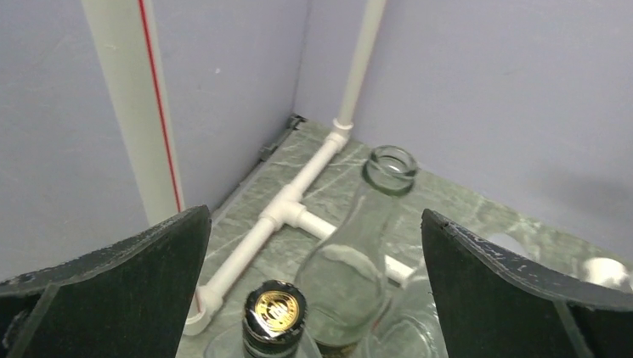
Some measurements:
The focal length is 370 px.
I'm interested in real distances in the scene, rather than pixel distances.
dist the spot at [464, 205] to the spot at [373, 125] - 21 centimeters
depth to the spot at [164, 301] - 11 centimeters
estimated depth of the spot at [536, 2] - 43 centimeters
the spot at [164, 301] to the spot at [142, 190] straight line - 13 centimeters
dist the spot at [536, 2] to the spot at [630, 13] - 10 centimeters
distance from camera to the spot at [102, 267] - 9 centimeters
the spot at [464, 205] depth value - 61 centimeters
